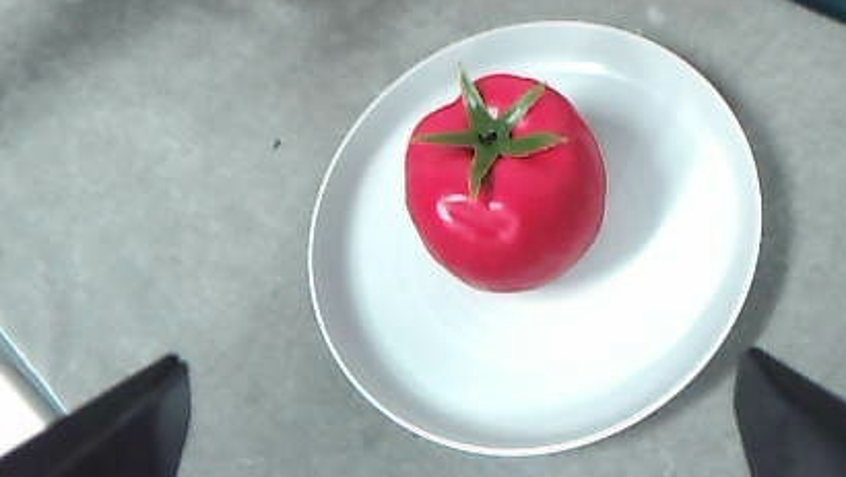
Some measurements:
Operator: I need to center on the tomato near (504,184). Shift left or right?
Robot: right
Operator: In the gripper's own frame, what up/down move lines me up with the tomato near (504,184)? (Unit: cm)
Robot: 5.7 centimeters down
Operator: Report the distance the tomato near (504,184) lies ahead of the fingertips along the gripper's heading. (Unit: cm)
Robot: 20.3 centimeters
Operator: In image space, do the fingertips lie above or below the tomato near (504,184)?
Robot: below
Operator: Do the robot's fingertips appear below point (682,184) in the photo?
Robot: yes
